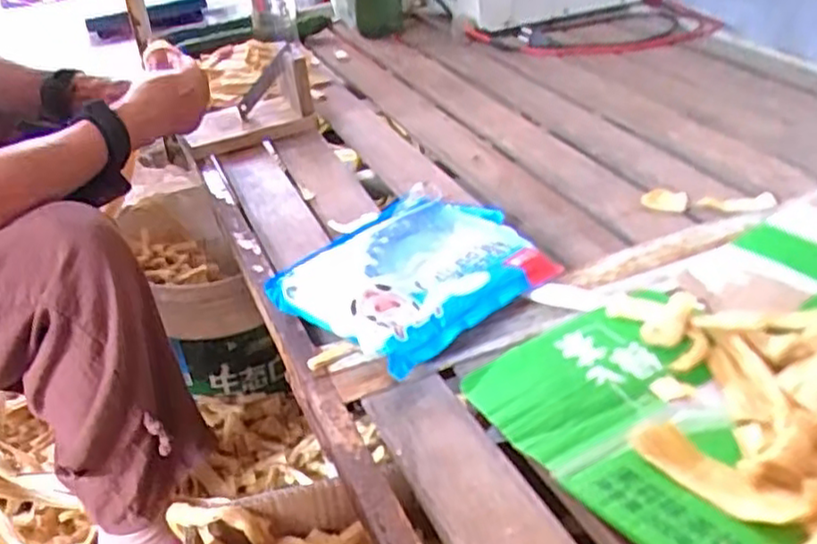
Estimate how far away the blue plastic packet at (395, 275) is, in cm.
56.7
